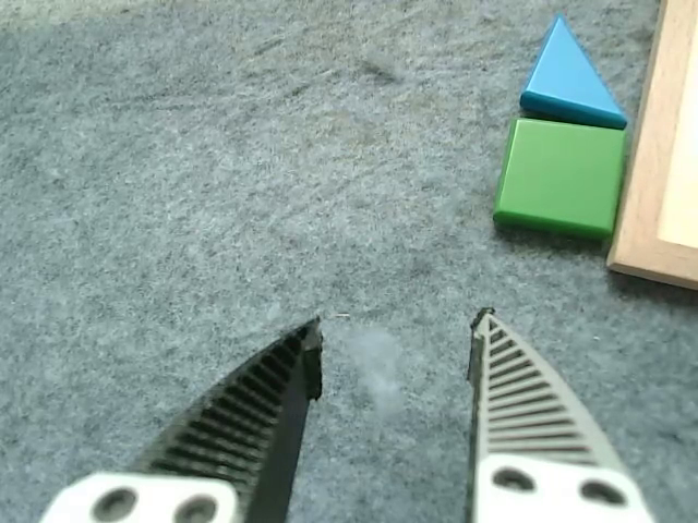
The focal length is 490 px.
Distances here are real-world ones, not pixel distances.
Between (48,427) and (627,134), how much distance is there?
22.7cm

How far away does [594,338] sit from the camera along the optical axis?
14.9 cm

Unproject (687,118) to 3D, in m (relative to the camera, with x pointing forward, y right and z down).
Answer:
(0.152, 0.105, -0.045)

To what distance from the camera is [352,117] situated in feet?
0.61

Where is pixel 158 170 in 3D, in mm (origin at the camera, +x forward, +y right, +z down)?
(199, -76, -37)

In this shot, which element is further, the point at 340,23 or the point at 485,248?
the point at 340,23

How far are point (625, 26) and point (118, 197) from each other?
0.655 feet

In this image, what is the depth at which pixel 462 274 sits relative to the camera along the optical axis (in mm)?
162

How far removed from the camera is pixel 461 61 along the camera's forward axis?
0.599 feet

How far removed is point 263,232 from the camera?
0.18m

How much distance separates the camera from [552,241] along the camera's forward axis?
15.9cm

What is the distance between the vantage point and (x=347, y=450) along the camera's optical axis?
15.7cm

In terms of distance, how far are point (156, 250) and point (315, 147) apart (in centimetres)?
7.2

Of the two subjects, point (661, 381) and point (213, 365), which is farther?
point (213, 365)

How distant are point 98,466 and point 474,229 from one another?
0.15 meters

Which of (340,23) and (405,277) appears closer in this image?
(405,277)

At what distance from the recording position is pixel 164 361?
175 mm

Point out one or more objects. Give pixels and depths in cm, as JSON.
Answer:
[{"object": "green square", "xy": [561, 175], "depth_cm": 15.4}, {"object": "light blue triangle", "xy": [568, 76], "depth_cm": 16.2}]
